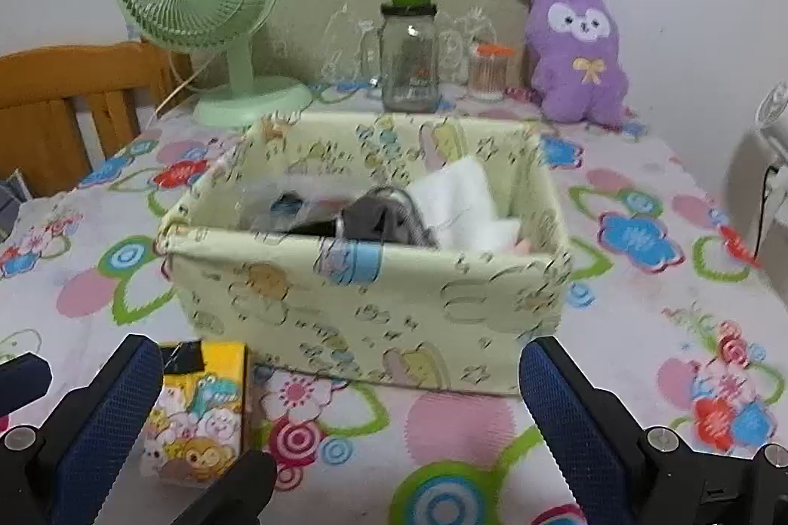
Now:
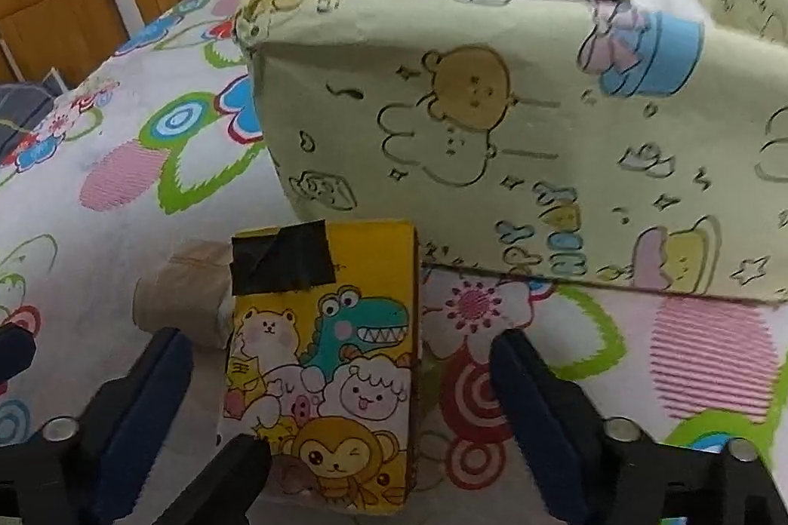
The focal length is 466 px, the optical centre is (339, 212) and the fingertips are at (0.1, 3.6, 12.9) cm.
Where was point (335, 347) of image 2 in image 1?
[203, 403]
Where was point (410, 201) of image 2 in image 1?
[251, 330]
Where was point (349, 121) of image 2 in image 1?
[215, 290]
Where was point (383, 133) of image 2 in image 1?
[231, 296]
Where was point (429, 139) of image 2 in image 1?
[254, 301]
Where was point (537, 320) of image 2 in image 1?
[334, 402]
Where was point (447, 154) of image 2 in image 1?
[265, 309]
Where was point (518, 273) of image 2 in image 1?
[323, 374]
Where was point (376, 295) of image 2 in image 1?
[224, 377]
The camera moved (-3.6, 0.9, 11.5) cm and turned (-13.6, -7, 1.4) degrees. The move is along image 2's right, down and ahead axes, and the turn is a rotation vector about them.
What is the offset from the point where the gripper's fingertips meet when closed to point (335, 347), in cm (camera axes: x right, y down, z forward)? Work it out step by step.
Match in image 1: (203, 403)
Lens distortion: too large to triangulate
Depth by eye ≈ 10.9 cm
Right of the camera = (x − centre x) × depth ÷ focal length = (335 − 339) × 10.9 ÷ 466 = -0.1 cm
Down from the camera = (y − centre y) × depth ÷ focal length = (347 − 212) × 10.9 ÷ 466 = 3.2 cm
Offset = (right, down, depth) − fingertips = (-0.1, 3.2, 10.9) − (0.1, 3.6, 12.9) = (-0.2, -0.4, -2.0) cm
Between the fingers? yes
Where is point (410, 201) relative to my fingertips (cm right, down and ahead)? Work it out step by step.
Match in image 1: (251, 330)
Lens distortion: small
With the camera's turn undone = (251, 330) rotated by (13.6, 7, -1.4) degrees = (312, 217)
Parallax in x = 312 − 410 = -98 px
Pixels from centre = 312 − 339 = -27 px
Depth = (focal length × move right − pixels from centre × move ahead) ÷ parallax = (466 × (-3.6) − (-27) × 11.5) ÷ (-98) = (-1677.6 − (-310.5)) ÷ (-98) = -1367.1 ÷ (-98) = 13.9 cm
Right of the camera = (x − centre x) × depth ÷ focal length = (410 − 339) × 13.9 ÷ 466 = 2.1 cm
Down from the camera = (y − centre y) × depth ÷ focal length = (201 − 212) × 13.9 ÷ 466 = -0.3 cm
Offset = (right, down, depth) − fingertips = (2.1, -0.3, 13.9) − (0.1, 3.6, 12.9) = (2.0, -3.9, 1.0) cm
Between the fingers? no
